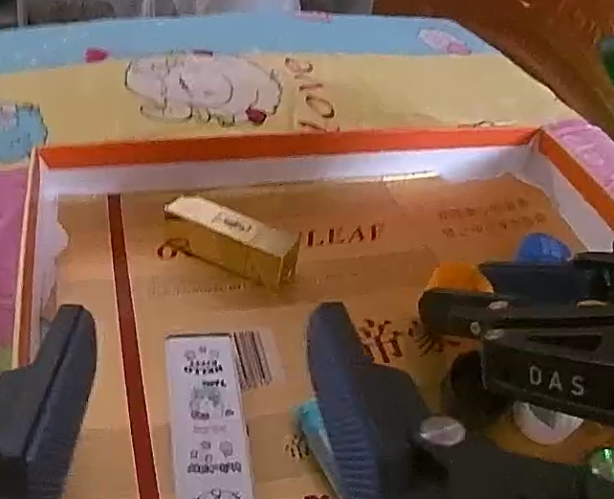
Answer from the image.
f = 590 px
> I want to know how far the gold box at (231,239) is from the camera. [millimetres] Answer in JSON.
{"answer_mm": 248}
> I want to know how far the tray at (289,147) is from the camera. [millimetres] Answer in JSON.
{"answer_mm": 298}
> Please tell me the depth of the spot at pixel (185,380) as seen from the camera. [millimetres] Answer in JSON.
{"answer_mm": 196}
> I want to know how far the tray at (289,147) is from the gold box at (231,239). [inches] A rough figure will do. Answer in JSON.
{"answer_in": 3}
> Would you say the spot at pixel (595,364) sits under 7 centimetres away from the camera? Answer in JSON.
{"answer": false}
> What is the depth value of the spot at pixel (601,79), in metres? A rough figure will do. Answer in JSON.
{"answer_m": 0.68}
